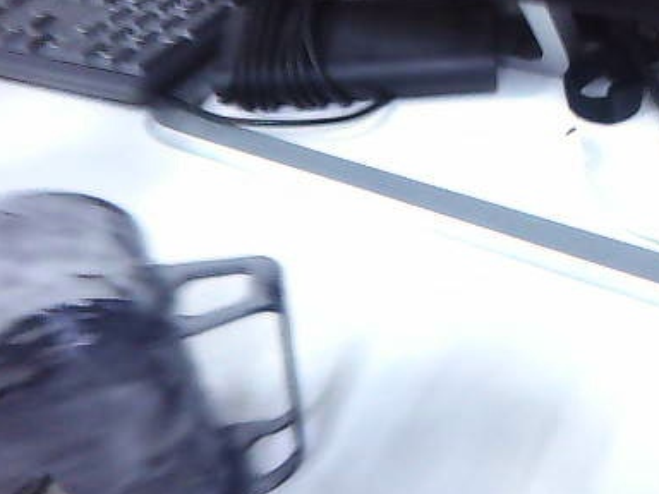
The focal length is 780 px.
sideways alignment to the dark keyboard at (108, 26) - Left: 18.8 cm.
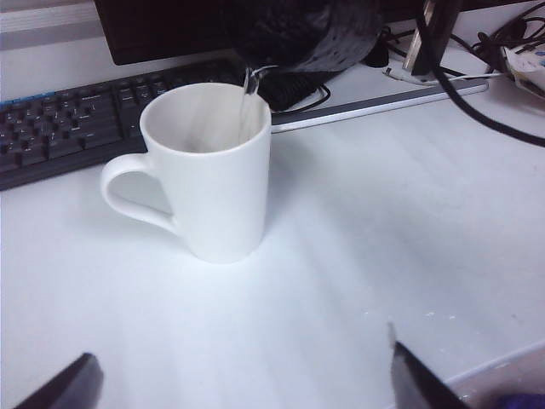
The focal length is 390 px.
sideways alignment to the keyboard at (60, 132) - Left: 22.2 cm.
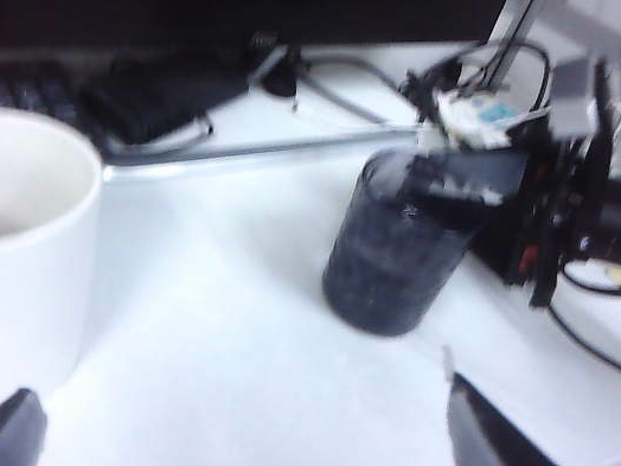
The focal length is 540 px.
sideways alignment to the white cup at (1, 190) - Left: 12.8 cm.
